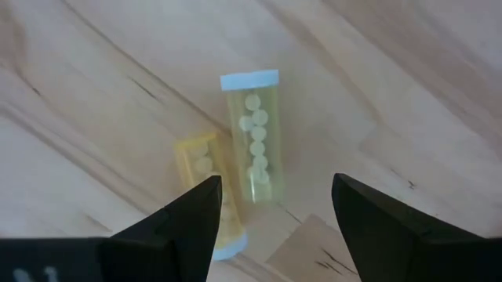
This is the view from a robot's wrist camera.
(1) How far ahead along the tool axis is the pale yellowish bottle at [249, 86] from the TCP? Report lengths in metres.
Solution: 0.024 metres
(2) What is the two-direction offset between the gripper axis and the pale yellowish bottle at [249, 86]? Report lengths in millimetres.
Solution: left: 12 millimetres, up: 39 millimetres
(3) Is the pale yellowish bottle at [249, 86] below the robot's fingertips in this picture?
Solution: no
